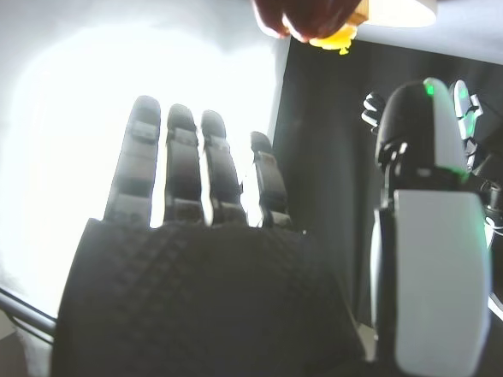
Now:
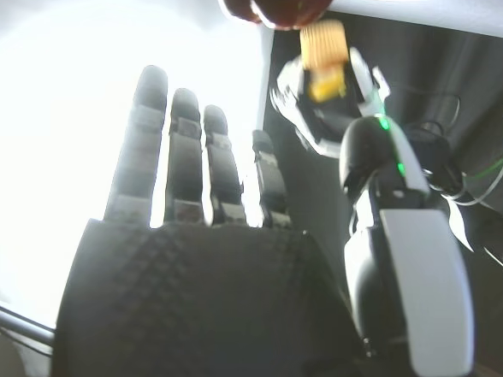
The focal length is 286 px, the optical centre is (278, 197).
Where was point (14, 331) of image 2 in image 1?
[26, 321]
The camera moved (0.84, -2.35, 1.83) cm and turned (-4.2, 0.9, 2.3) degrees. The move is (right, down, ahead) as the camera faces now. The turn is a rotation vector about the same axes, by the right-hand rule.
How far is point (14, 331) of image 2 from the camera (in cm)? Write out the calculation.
Same point in image 1: (26, 321)
Lens distortion: too large to triangulate
Depth ≈ 36.9 cm
